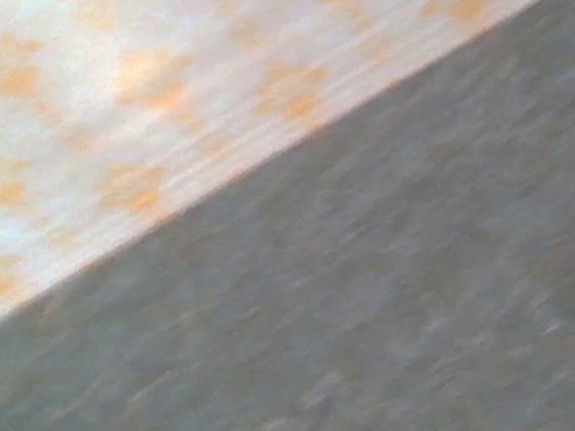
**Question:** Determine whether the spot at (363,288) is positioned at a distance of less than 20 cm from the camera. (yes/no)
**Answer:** No.

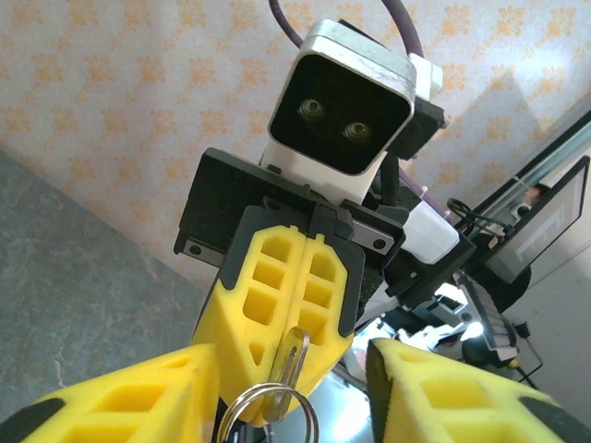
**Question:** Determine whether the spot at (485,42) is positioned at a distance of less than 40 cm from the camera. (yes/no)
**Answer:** No.

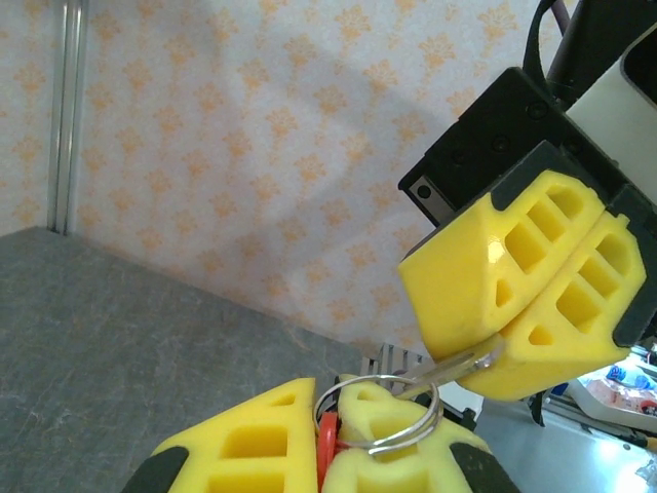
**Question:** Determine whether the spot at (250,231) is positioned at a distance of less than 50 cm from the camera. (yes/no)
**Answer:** No.

